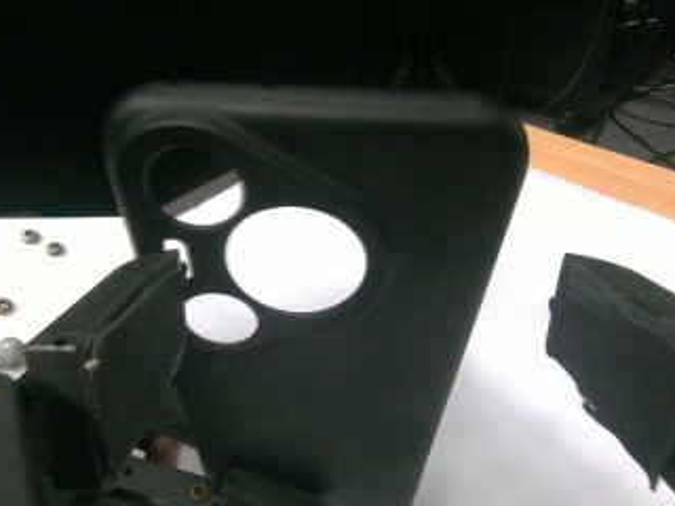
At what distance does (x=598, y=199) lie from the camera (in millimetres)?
389

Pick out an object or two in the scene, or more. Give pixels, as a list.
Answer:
- case (338,317)

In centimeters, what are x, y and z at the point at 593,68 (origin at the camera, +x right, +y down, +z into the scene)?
(75.6, -54.6, 137.7)

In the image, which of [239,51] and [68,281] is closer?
[68,281]

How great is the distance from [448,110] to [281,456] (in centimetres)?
12.0

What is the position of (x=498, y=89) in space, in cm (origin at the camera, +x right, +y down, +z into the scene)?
(48.9, -49.8, 141.1)

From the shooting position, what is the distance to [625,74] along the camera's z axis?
5.150 feet

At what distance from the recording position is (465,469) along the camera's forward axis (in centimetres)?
24.8

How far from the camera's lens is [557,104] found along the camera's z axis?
4.802ft

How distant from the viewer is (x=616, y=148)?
1477 millimetres

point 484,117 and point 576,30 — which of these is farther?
point 576,30

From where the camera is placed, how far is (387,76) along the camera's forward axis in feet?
4.96

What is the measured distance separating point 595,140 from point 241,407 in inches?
66.49

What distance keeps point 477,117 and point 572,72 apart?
60.45 inches

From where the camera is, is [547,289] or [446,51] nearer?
[547,289]

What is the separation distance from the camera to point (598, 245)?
35.2cm

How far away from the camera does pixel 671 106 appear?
1.61m

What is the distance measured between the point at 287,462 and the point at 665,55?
7.174 feet
